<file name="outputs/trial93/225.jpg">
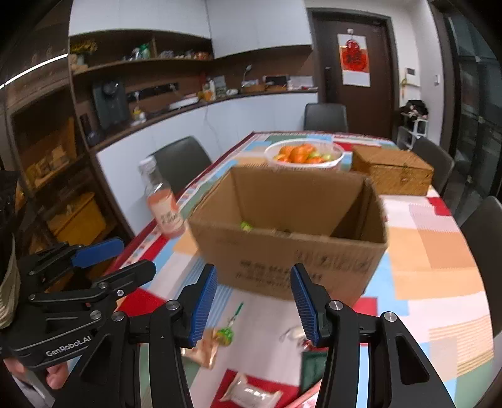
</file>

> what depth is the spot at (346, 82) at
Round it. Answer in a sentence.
Its depth is about 1.7 m.
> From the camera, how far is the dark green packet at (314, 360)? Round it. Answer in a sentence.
It's roughly 0.2 m from the lens.
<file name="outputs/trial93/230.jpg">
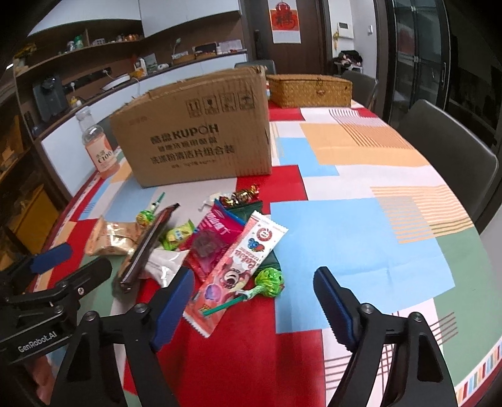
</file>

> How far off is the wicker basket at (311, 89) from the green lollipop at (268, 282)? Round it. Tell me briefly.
About 0.6 m.
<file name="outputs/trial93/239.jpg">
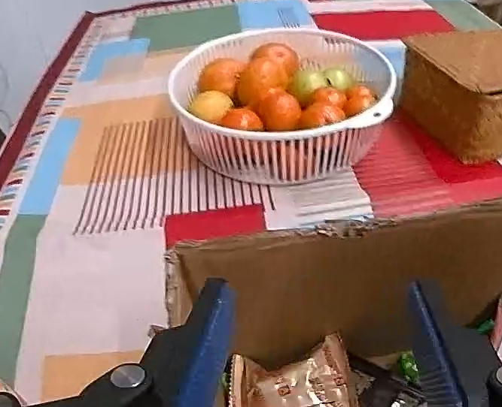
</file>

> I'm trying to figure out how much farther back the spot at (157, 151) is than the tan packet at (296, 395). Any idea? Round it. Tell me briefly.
0.3 m behind.
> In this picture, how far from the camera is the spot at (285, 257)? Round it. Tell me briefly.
Estimated at 0.2 m.
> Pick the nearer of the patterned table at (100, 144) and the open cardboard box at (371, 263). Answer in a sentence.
The closer one is the open cardboard box.
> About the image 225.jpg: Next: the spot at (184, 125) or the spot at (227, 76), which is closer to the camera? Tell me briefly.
Looks like the spot at (184, 125).
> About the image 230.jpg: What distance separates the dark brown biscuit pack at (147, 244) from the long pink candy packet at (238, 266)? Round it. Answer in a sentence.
I get 0.1 m.
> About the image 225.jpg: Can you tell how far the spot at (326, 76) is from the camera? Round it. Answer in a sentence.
It's 1.7 m away.
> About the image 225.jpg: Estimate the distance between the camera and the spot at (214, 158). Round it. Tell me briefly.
Close to 1.7 m.
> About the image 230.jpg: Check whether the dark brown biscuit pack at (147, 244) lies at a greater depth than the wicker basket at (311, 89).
No
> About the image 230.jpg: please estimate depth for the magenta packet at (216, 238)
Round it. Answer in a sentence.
The depth is 0.2 m.
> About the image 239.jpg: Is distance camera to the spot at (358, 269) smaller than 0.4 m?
Yes
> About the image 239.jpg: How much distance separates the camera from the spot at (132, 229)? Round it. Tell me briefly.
Approximately 0.4 m.
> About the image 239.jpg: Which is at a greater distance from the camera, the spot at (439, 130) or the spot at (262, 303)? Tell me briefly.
Probably the spot at (439, 130).
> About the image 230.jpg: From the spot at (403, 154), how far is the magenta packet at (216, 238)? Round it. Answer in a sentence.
It's about 0.4 m.
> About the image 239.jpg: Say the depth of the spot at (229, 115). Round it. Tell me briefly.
Depth: 0.5 m.
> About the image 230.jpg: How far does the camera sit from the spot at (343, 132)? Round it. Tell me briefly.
About 0.4 m.
